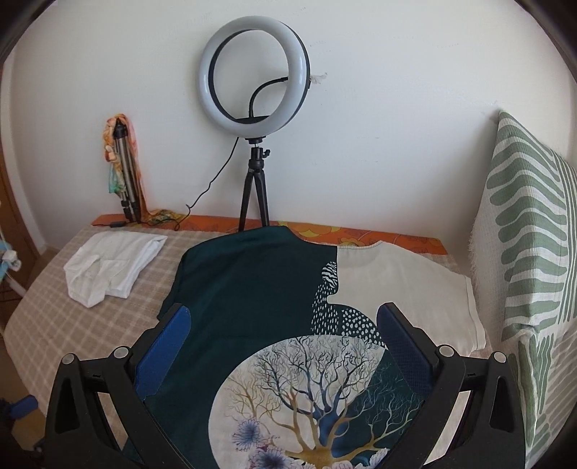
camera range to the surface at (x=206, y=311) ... 12.9 inches
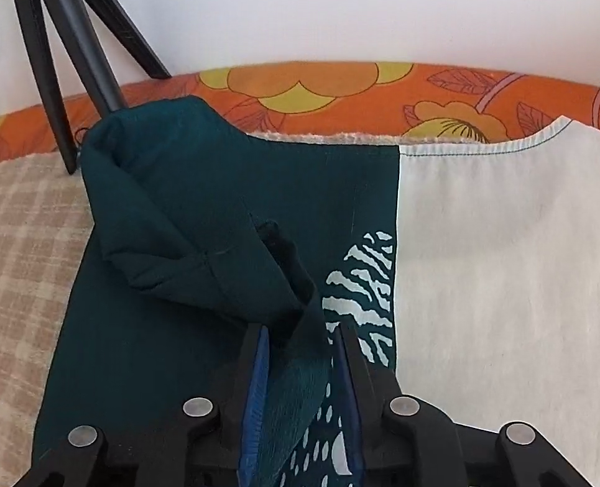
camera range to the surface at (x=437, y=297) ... 6.0 inches
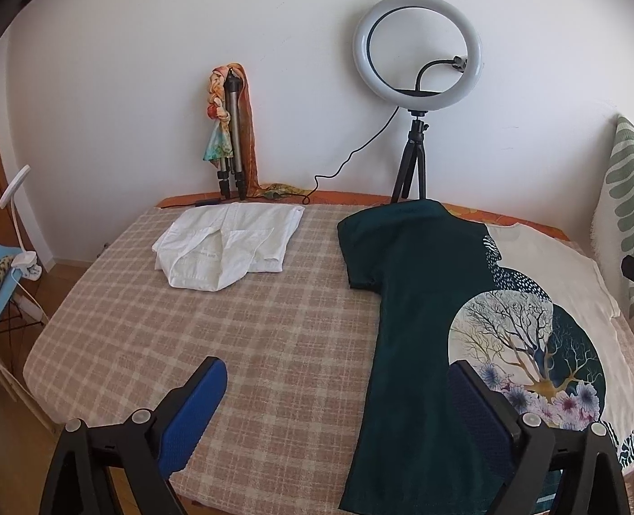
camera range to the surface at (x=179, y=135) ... 24.7 inches
